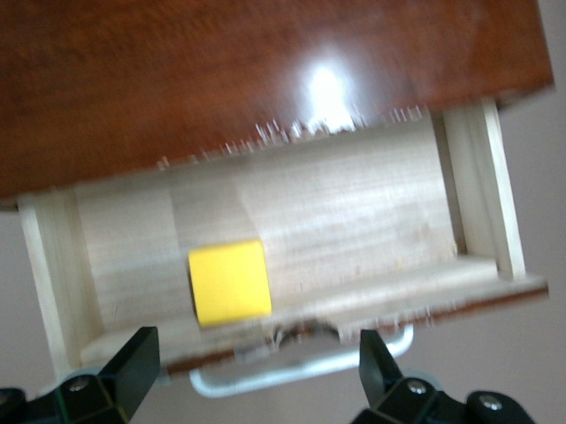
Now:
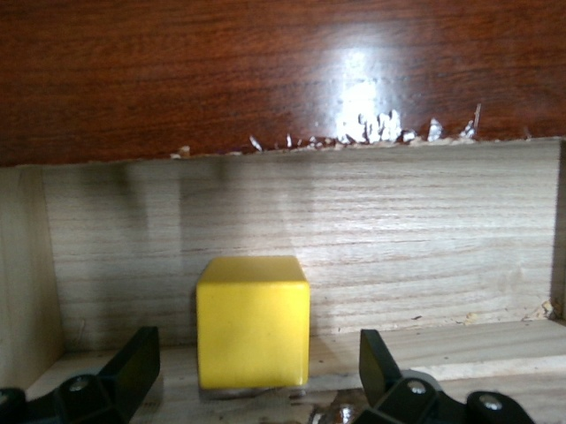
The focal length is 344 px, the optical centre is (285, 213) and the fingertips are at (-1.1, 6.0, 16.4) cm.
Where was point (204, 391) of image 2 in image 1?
[203, 330]
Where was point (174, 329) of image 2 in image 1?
[180, 302]
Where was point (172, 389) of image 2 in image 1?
[181, 335]
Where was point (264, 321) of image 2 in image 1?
[235, 273]
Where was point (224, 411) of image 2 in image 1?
[216, 336]
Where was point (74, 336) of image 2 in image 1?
[110, 317]
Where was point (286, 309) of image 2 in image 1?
[249, 263]
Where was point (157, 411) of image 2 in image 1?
[172, 347]
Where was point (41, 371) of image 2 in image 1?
[89, 342]
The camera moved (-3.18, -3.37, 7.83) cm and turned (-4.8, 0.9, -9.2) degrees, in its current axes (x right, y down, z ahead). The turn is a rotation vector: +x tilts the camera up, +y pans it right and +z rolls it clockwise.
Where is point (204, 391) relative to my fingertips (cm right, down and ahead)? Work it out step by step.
Same point in image 1: (203, 330)
Lens distortion: small
Corrected for the turn = (203, 330) rotated by (4.8, -0.9, 9.2) degrees = (184, 285)
Parallax in y = 285 - 391 = -106 px
Pixels from centre = 285 - 213 = 72 px
Depth = (focal length · move down - pixels from centre · move ahead) / parallax = (344 · (-3.37) - 72 · 7.83) / (-106) = (-1159.28 - 563.76) / (-106) = -1723.04 / (-106) = 16.3 cm
Right of the camera = (x - centre x) · depth / focal length = (204 - 285) · 16.3 / 344 = -3.8 cm
Down from the camera = (y - centre y) · depth / focal length = (391 - 213) · 16.3 / 344 = 8.4 cm
Offset = (right, down, depth) - fingertips = (-3.8, 8.4, 16.3) - (-1.1, 6.0, 16.4) = (-2.7, 2.4, -0.1) cm
Between the fingers? no
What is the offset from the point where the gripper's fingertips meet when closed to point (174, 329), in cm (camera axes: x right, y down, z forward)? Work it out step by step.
Same point in image 1: (180, 302)
Lens distortion: small
Corrected for the turn = (180, 302) rotated by (4.8, -0.9, 9.2) degrees = (165, 254)
Parallax in y = 254 - 329 = -75 px
Pixels from centre = 254 - 213 = 41 px
Depth = (focal length · move down - pixels from centre · move ahead) / parallax = (344 · (-3.37) - 41 · 7.83) / (-75) = (-1159.28 - 321.03) / (-75) = -1480.31 / (-75) = 19.7 cm
Right of the camera = (x - centre x) · depth / focal length = (174 - 285) · 19.7 / 344 = -6.4 cm
Down from the camera = (y - centre y) · depth / focal length = (329 - 213) · 19.7 / 344 = 6.6 cm
Offset = (right, down, depth) - fingertips = (-6.4, 6.6, 19.7) - (-1.1, 6.0, 16.4) = (-5.3, 0.6, 3.3) cm
Between the fingers? no
